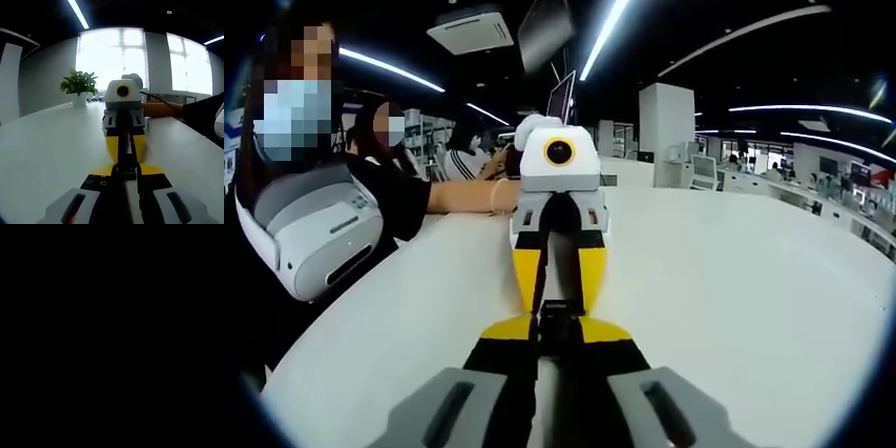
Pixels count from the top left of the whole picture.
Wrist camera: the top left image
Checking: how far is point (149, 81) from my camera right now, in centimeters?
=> 218.2 cm.
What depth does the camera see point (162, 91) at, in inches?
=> 86.2 in.
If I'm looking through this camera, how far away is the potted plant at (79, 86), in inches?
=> 33.9 in.
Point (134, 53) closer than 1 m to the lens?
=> Nope.
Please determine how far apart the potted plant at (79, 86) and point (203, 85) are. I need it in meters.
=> 3.294 m.
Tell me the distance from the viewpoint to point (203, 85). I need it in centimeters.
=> 202.9 cm.
